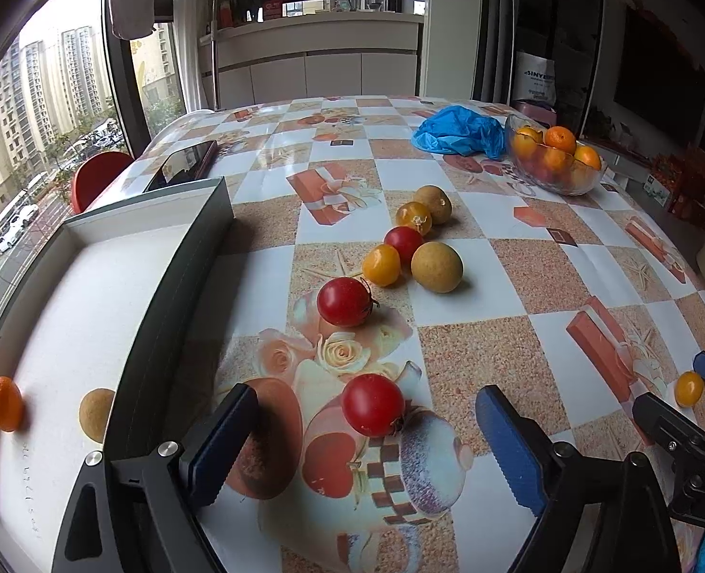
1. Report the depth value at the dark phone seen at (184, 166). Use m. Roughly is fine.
The camera is 0.29 m from the dark phone seen at (184, 166).
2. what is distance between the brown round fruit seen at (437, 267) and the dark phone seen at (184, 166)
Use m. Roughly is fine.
About 0.32 m.
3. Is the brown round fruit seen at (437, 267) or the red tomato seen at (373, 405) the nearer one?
the red tomato
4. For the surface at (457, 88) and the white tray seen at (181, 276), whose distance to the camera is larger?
Looks like the surface at (457, 88).
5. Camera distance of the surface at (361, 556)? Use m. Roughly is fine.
The depth is 0.07 m.
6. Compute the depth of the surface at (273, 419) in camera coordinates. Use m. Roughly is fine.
Its depth is about 0.11 m.
